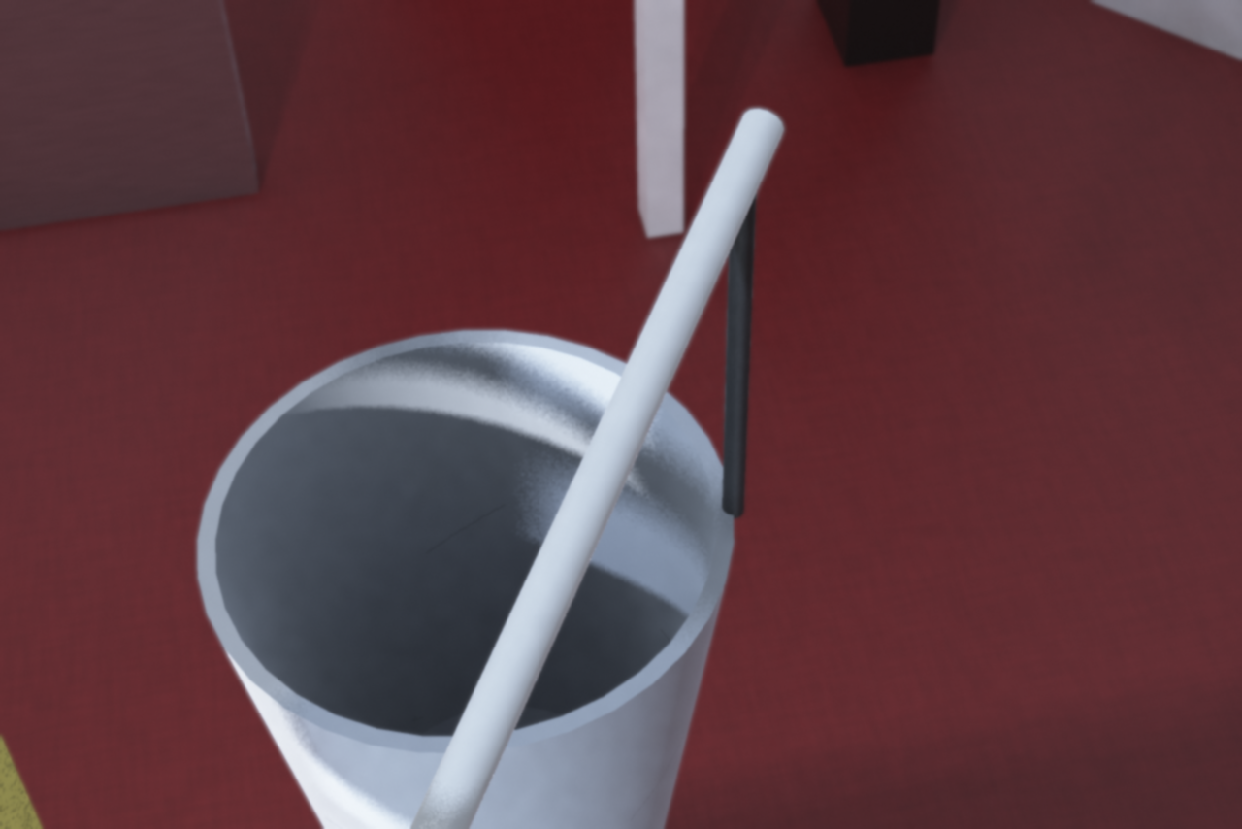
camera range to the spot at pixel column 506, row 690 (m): 0.24
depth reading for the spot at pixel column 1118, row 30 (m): 2.28
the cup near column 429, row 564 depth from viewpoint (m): 0.40
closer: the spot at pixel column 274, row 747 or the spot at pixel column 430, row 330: spot at pixel column 274, row 747
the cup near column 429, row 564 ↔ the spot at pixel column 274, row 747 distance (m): 1.33
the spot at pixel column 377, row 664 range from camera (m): 0.40
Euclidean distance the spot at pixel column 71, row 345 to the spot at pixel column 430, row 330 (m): 0.35
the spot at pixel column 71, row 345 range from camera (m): 1.99
